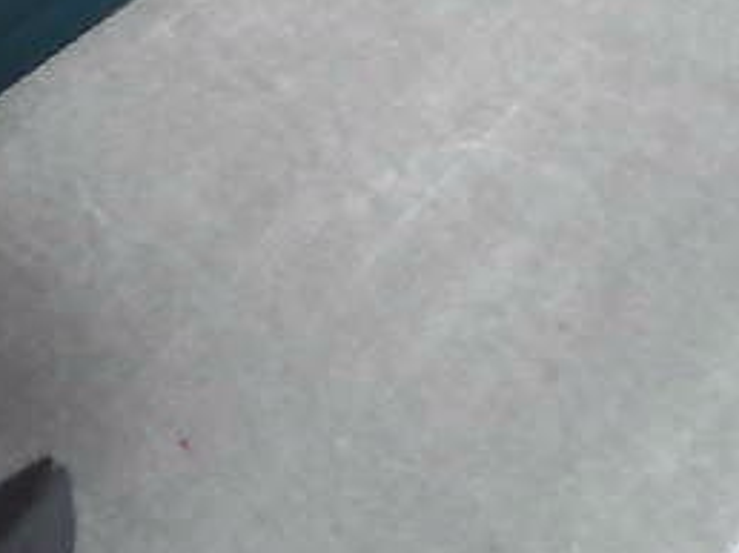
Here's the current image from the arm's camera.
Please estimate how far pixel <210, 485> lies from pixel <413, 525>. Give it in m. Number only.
0.059
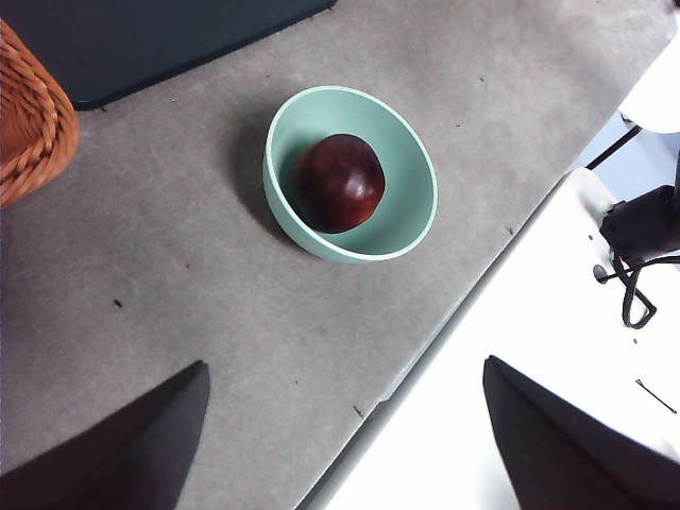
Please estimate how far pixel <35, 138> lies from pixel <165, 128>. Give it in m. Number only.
0.098
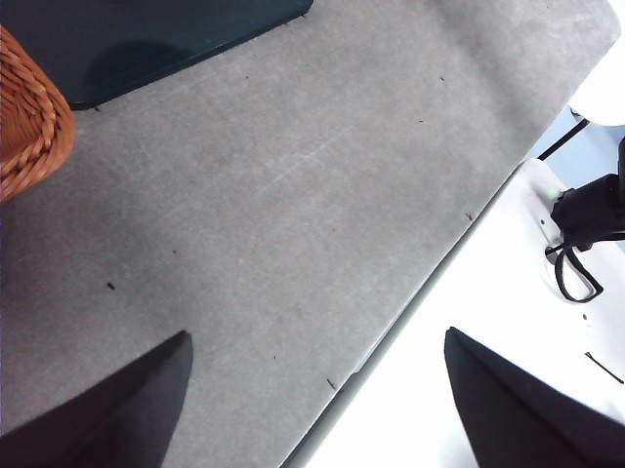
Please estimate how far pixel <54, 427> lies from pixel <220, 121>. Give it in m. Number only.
0.290
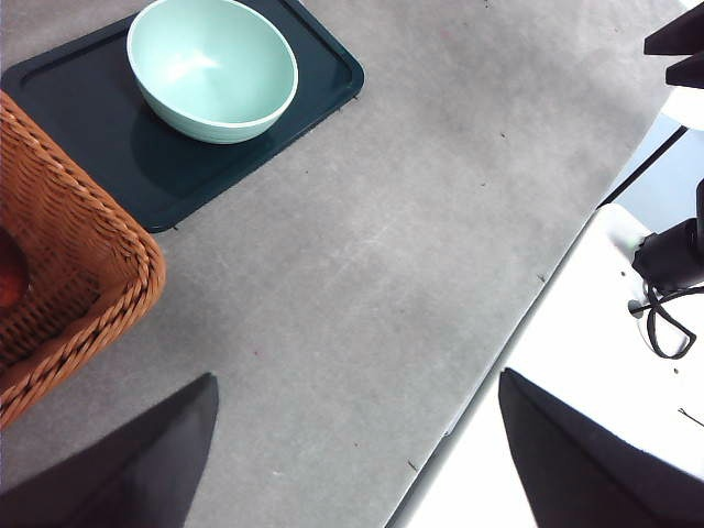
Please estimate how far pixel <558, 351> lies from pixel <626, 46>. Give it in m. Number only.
0.474
